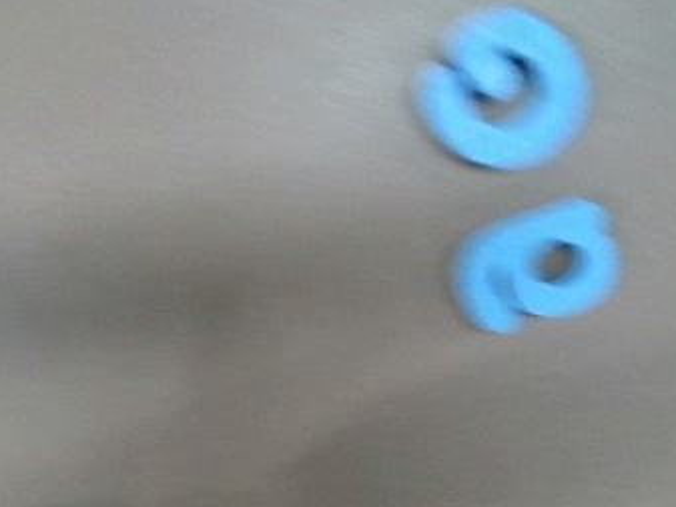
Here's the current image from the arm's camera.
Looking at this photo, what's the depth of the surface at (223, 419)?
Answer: It's roughly 18.0 cm from the lens.
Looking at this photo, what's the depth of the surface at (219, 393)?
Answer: It's roughly 17.9 cm from the lens.
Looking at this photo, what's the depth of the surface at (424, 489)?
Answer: It's roughly 18.3 cm from the lens.
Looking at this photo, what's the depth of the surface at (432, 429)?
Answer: It's roughly 18.1 cm from the lens.
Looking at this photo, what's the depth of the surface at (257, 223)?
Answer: It's roughly 17.4 cm from the lens.
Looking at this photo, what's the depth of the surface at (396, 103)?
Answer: It's roughly 17.2 cm from the lens.
